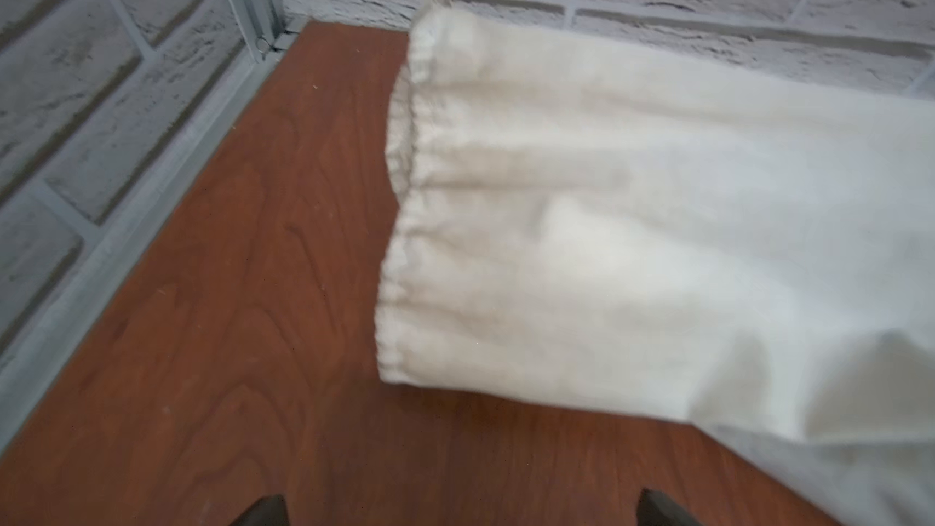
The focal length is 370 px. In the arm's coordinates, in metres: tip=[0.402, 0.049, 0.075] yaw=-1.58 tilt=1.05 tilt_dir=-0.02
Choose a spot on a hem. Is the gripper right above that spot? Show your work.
Hem: at (401, 215)
Going straight down, the gripper lands at: (460, 523)
Offset right in the picture ≈ -0.027 m
Offset up in the picture ≈ 0.104 m
Picture right, in the arm's axes = (cos(yaw), sin(yaw)) = (cos(-1.58), sin(-1.58)) = (-0.009, -1.000)
Picture up, in the arm's axes = (-sin(yaw), cos(yaw)) = (1.000, -0.009)
Move = offset right × picture right + offset up × picture up = -0.027 × (-0.009, -1.000) + 0.104 × (1.000, -0.009) = (0.104, 0.026) m
New position = tip + move = (0.402, 0.049) + (0.104, 0.026) = (0.506, 0.075) m
Length of the move = √(0.104² + 0.026²) = 0.107 m
Lined up (within 0.02 m)? 0.107 ≥ 0.02, so no
